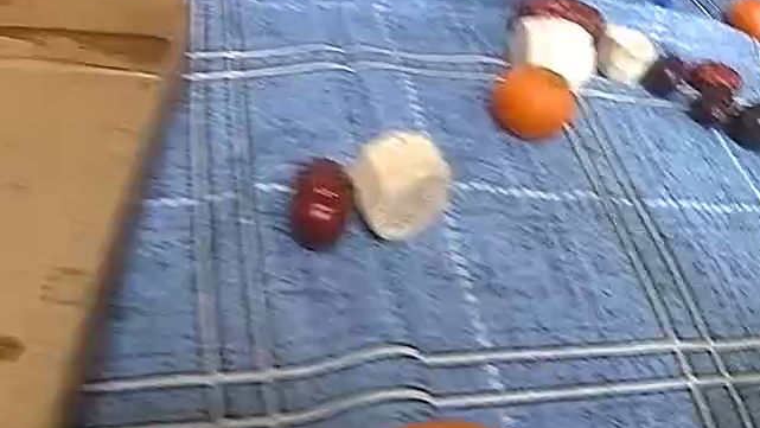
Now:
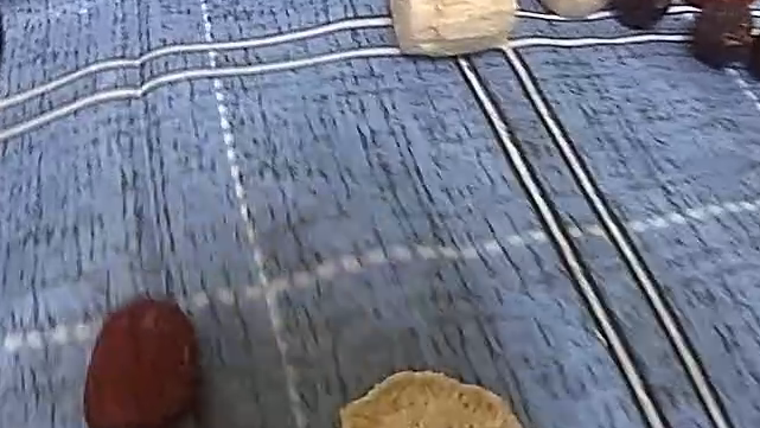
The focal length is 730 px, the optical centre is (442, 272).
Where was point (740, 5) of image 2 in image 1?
[727, 92]
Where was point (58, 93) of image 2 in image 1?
[290, 57]
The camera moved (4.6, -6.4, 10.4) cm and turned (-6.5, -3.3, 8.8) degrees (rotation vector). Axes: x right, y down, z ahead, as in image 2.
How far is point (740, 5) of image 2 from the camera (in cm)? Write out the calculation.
Same point in image 1: (727, 92)
Lens distortion: too large to triangulate
Depth: about 21.5 cm
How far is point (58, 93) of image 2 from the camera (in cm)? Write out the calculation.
Same point in image 1: (290, 57)
Lens distortion: too large to triangulate
Depth: about 18.4 cm
